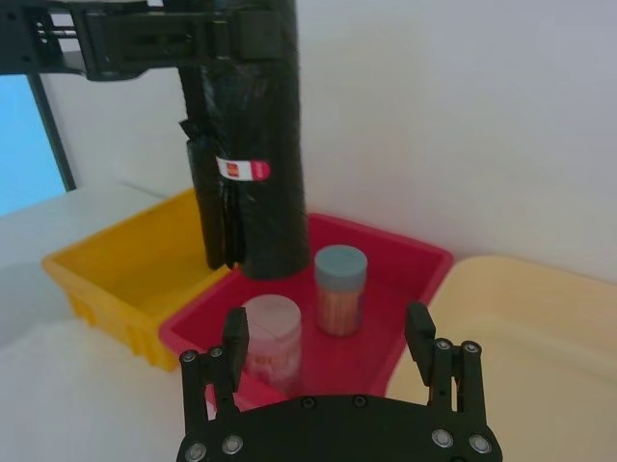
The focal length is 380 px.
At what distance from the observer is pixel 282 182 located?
21.8cm

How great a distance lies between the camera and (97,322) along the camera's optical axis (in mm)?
403

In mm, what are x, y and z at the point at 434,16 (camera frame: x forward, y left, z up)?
(351, -116, 201)

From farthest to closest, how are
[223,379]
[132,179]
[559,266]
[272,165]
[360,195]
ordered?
[132,179] → [360,195] → [559,266] → [272,165] → [223,379]

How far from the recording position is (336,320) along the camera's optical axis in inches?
15.55

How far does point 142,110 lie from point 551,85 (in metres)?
0.55

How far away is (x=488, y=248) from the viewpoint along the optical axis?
16.58 inches

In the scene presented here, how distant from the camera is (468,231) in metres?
0.43

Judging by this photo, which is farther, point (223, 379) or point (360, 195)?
point (360, 195)

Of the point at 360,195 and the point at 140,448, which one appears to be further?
the point at 360,195

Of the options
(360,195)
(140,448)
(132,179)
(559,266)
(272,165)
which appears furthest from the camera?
(132,179)

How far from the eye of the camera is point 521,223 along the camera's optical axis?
390mm

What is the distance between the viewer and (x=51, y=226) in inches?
23.09

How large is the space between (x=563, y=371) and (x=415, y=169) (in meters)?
0.24

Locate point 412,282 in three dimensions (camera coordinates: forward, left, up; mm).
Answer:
(454, -122, -62)

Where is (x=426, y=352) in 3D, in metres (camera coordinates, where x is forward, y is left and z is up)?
(0.149, -0.046, -0.048)

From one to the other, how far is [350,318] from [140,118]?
0.47m

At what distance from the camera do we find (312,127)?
1.582 ft

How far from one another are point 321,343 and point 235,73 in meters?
0.29

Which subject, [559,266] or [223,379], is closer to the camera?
[223,379]

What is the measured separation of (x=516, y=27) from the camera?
0.32 metres

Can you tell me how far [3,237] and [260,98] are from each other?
0.57m

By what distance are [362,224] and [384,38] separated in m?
0.21
